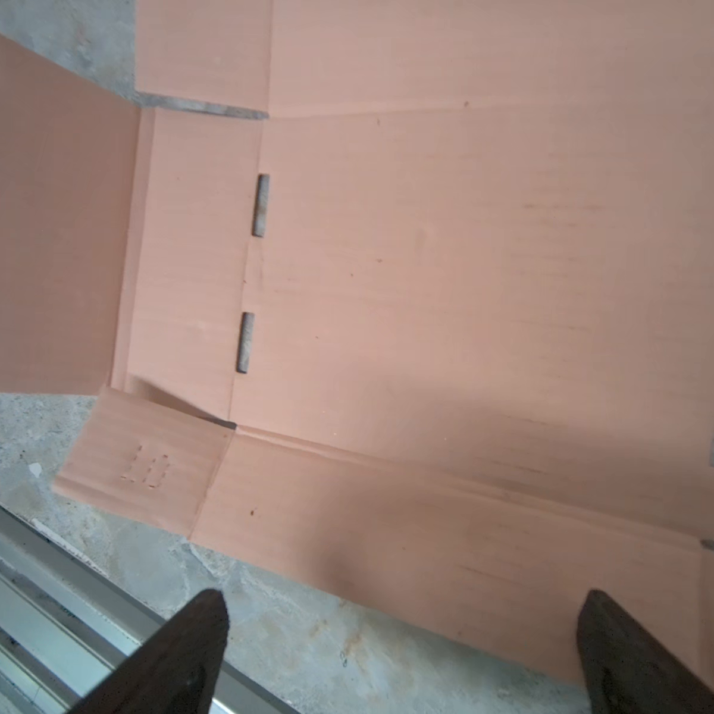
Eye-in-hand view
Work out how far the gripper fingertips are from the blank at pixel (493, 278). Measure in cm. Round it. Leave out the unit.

9

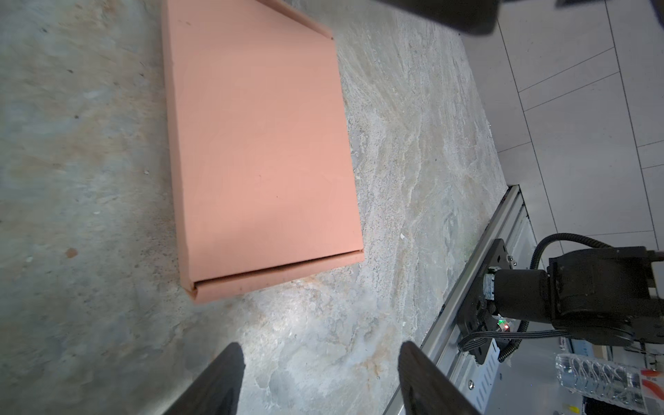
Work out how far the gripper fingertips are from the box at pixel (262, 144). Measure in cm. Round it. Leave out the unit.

10

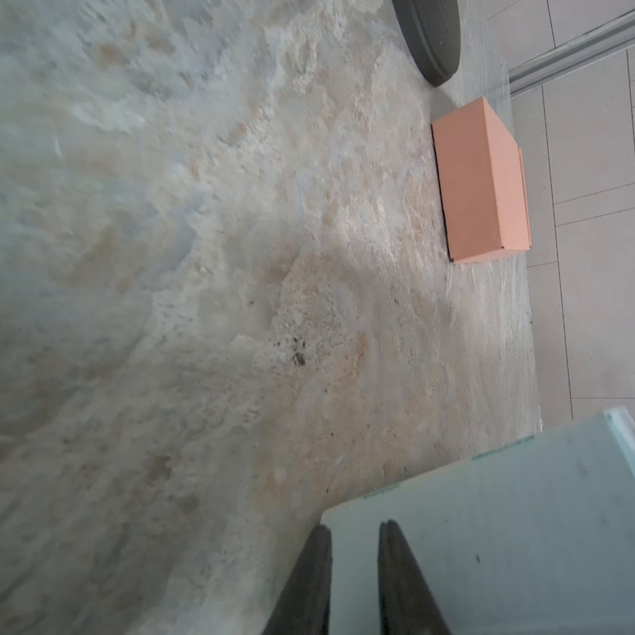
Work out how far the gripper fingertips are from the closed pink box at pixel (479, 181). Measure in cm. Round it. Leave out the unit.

25

